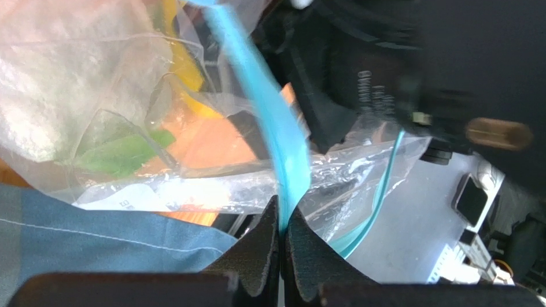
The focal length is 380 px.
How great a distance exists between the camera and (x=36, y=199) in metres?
0.205

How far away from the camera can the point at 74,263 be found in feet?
0.652

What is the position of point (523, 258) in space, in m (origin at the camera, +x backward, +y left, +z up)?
(-2.849, -1.961, -0.821)

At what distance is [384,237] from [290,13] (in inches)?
19.66

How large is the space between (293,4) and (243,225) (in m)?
0.247

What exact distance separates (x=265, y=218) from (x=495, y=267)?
0.975 m

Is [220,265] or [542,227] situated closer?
[220,265]

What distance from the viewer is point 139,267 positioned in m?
0.232

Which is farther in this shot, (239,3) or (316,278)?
(239,3)

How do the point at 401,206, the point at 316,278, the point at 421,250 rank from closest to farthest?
the point at 316,278 < the point at 401,206 < the point at 421,250

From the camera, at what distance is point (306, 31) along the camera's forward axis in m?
0.128

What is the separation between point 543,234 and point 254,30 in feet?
11.769

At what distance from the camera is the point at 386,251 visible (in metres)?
0.575

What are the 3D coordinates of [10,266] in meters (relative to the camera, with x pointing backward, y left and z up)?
(-0.173, 0.120, -0.052)

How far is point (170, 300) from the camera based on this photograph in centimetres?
3.2

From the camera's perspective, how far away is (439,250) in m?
0.706

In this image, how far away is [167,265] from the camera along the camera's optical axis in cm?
25.2
